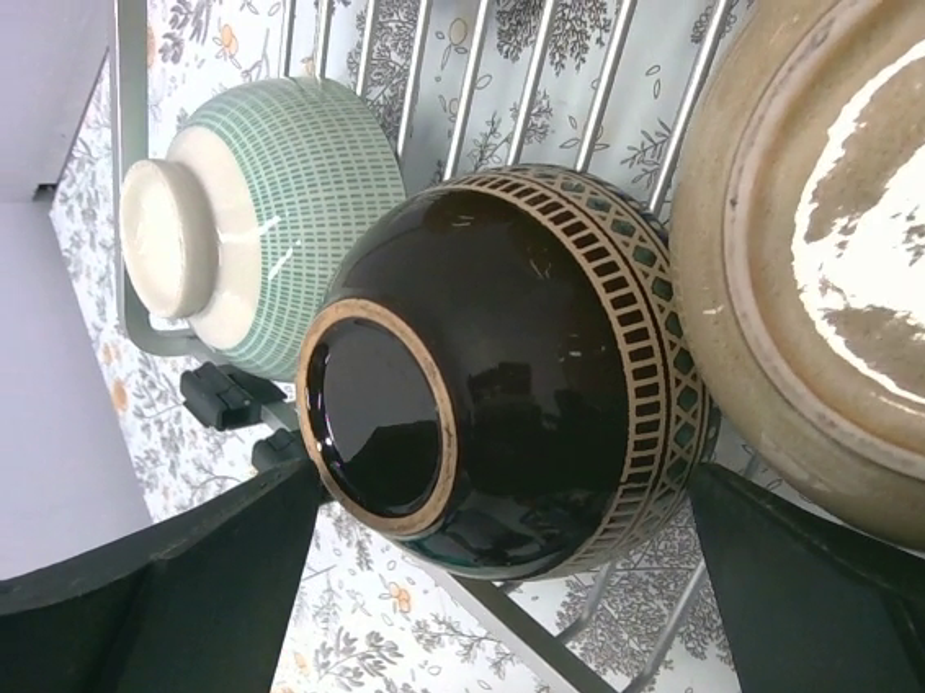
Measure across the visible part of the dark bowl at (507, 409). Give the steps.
Actual size ≈ 9.0 cm
Edges: (441, 187), (553, 575)
Size in pixels = √((553 - 441)² + (575 - 187)²) = 404 px
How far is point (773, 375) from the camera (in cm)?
8.3
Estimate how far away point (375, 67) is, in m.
0.27
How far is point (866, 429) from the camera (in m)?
0.07
